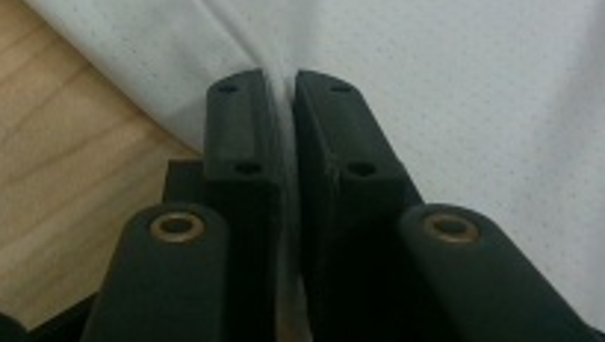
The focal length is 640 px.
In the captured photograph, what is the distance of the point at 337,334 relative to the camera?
3.30 inches

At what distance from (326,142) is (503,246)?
2.4 cm

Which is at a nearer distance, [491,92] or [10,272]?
[10,272]

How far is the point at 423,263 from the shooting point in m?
0.07

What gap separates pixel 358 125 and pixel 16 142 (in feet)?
0.19

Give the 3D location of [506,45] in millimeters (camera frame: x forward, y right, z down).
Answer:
(128, 39, -24)

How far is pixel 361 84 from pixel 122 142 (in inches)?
1.69

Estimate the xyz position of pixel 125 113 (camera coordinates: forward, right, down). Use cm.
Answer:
(10.6, -3.0, -1.0)

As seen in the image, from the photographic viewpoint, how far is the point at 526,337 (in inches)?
2.35

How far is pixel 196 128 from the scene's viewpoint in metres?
0.10

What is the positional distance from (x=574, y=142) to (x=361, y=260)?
6.0cm

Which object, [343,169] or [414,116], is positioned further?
[414,116]

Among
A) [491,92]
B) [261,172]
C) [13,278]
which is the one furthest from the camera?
[491,92]

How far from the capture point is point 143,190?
108 mm

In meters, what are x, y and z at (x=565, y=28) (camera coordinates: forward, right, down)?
(0.134, 0.052, -0.029)

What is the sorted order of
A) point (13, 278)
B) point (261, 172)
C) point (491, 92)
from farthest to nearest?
point (491, 92), point (13, 278), point (261, 172)

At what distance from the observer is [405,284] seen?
7.3 centimetres

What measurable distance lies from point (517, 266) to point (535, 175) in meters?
0.05

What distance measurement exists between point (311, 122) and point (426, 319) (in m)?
0.03

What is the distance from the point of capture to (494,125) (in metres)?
0.12

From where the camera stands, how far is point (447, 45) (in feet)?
0.40

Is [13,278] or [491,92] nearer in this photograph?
[13,278]

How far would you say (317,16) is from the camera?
0.12 meters
